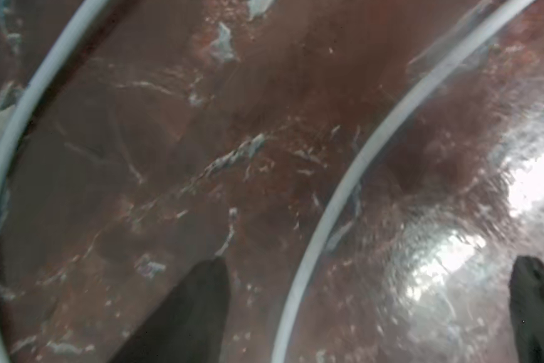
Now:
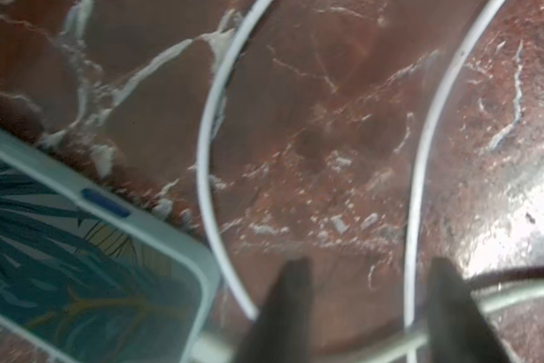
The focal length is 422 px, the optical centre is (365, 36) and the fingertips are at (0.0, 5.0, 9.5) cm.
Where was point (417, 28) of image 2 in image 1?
[237, 108]
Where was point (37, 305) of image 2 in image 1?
out of view
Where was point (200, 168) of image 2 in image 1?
out of view
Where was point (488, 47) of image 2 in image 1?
[321, 132]
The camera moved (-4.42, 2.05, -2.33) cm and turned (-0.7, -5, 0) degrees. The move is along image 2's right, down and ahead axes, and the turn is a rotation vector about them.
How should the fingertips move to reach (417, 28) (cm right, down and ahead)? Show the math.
In image 1: (237, 108)
Lens distortion: small
With the camera's turn undone = (237, 108) rotated by (0.7, 5, 0) degrees = (276, 101)
Shift in x = 276 - 417 = -141 px
Pixels from centre = 276 - 365 = -89 px
Depth = (focal length · move right - pixels from centre · move ahead) / shift = (422 · (-4.42) - (-89) · (-2.33)) / (-141) = (-1865.24 - 207.37) / (-141) = -2072.61 / (-141) = 14.7 cm
Right of the camera = (x - centre x) · depth / focal length = (417 - 365) · 14.7 / 422 = 1.8 cm
Down from the camera = (y - centre y) · depth / focal length = (28 - 36) · 14.7 / 422 = -0.3 cm
Offset = (right, down, depth) - fingertips = (1.8, -0.3, 14.7) - (0.0, 5.0, 9.5) = (1.8, -5.3, 5.2) cm
Is that point where the fingertips would close? no
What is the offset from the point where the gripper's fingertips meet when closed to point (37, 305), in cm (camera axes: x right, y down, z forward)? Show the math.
In image 1: out of view, so can't triangulate
Estimated depth ≈ 18.0 cm
Right of the camera ≈ -14.1 cm
Down from the camera ≈ 10.8 cm
Offset = (right, down, depth) - fingertips = (-14.1, 10.8, 18.0) - (0.0, 5.0, 9.5) = (-14.1, 5.8, 8.5) cm
Is that point where the fingertips would close? no
